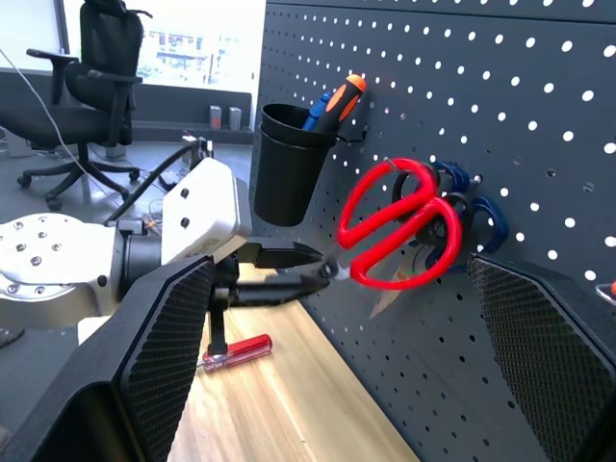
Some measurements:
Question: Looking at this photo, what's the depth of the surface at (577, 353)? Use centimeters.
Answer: Around 6.5 centimeters

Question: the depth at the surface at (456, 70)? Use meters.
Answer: Around 0.264 meters

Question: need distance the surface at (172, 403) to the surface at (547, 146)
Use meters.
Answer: Around 0.234 meters

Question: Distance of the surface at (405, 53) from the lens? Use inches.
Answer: Around 12.0 inches

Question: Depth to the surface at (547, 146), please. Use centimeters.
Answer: Around 21.7 centimeters

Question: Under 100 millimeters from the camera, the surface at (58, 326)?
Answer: No

